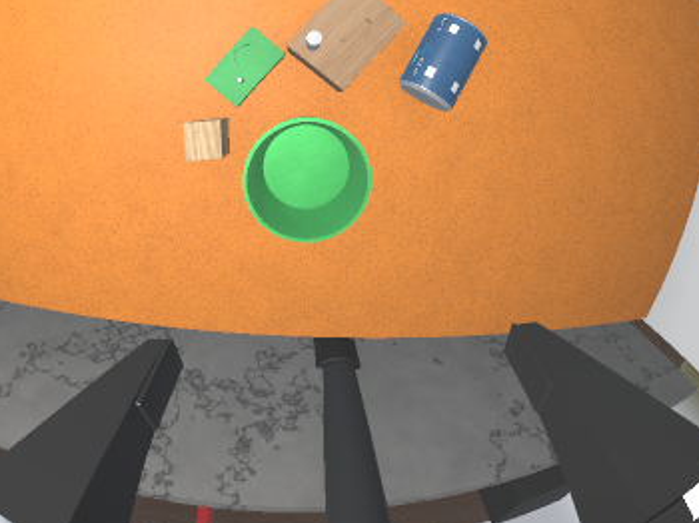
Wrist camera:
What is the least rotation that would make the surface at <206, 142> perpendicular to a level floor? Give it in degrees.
90 deg
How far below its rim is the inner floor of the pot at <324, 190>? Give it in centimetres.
8.3 centimetres
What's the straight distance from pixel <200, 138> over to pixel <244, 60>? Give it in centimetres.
11.1 centimetres
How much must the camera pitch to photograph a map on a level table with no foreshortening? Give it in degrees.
28 deg
